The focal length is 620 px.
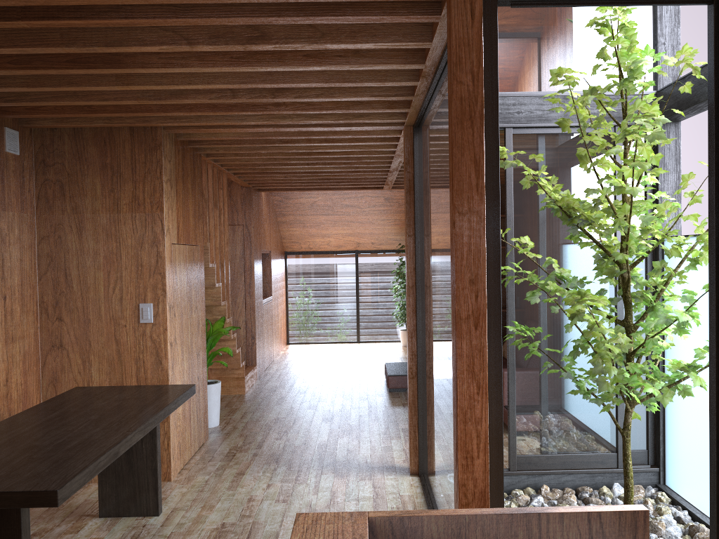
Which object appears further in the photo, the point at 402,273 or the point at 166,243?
the point at 402,273

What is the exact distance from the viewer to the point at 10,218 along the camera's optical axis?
373cm

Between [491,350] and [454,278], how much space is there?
10.7 inches

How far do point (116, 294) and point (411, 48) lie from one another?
101 inches

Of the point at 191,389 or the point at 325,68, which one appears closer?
the point at 325,68

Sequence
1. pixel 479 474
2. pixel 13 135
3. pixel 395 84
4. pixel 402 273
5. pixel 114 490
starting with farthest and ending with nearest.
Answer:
1. pixel 402 273
2. pixel 13 135
3. pixel 114 490
4. pixel 395 84
5. pixel 479 474

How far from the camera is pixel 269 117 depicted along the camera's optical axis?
12.7 ft

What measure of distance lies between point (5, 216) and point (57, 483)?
2221 millimetres

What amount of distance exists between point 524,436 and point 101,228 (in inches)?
122

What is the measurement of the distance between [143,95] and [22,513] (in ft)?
6.93

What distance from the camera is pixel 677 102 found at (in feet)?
12.5

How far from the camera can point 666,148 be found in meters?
4.07

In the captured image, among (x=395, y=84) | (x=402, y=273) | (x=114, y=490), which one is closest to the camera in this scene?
(x=395, y=84)

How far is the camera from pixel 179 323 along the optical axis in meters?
4.31

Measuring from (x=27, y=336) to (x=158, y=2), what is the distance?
2.67 m

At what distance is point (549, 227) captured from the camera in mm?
4107

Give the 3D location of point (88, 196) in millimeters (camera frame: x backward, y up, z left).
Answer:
(-4016, 496, 1812)

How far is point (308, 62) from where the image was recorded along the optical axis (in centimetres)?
275

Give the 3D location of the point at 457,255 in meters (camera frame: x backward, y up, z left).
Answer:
(-1.99, 0.06, -0.28)

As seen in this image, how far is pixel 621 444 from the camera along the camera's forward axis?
413 cm

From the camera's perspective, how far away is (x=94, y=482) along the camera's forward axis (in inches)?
160

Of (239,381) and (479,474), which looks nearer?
(479,474)

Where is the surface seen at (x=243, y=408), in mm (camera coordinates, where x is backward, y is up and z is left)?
(-6044, -1311, 1227)
